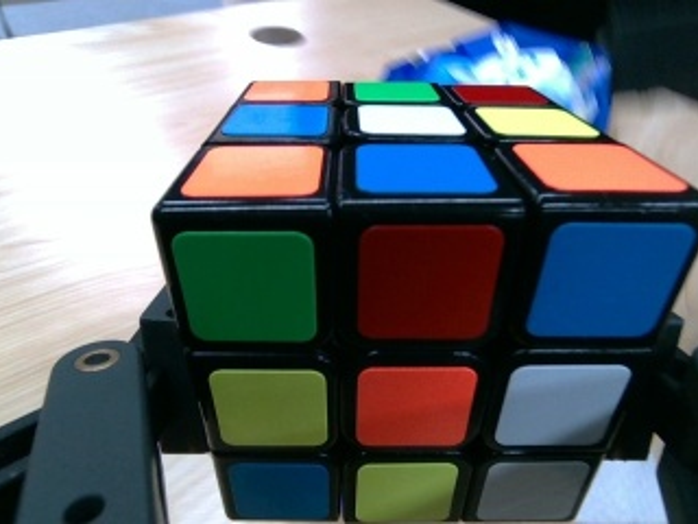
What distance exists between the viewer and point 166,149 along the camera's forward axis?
0.283m

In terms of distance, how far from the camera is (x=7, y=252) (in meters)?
0.210

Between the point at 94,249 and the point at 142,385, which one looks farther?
the point at 94,249

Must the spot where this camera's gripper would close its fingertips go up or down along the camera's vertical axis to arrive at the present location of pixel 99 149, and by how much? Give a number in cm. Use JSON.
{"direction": "up", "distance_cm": 6.9}

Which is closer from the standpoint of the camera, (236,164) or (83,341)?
(236,164)

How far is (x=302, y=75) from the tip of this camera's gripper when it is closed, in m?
0.311

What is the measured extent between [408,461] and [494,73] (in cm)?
29.3

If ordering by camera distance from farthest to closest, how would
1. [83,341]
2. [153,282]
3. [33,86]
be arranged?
1. [33,86]
2. [153,282]
3. [83,341]

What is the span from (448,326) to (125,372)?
0.048 meters

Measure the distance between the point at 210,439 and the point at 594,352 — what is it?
0.190 feet

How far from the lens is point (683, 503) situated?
65mm

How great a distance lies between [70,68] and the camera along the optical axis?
342 mm

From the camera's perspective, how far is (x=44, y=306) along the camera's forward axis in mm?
193

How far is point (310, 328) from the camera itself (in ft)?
0.203

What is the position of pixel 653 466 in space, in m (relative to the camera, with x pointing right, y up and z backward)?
(0.113, -0.076, -0.178)

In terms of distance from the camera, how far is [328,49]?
425mm

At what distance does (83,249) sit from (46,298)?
0.100 ft

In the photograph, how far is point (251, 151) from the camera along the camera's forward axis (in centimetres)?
6.7

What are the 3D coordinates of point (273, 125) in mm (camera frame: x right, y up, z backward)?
(-12, 22, -76)

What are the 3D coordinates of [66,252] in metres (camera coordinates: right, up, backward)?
(-0.131, 0.005, -0.215)

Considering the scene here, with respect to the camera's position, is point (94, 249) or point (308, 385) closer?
point (308, 385)

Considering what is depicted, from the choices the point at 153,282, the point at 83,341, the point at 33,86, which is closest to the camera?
the point at 83,341

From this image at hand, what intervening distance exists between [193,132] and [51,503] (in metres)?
0.284

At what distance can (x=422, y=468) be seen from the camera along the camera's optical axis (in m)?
0.076

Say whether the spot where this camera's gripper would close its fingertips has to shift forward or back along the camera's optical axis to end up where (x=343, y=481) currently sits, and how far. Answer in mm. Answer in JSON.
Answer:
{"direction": "back", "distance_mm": 33}

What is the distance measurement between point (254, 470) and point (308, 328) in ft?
0.103

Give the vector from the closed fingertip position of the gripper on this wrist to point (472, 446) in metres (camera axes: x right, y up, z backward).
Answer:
(0.012, -0.027, 0.038)
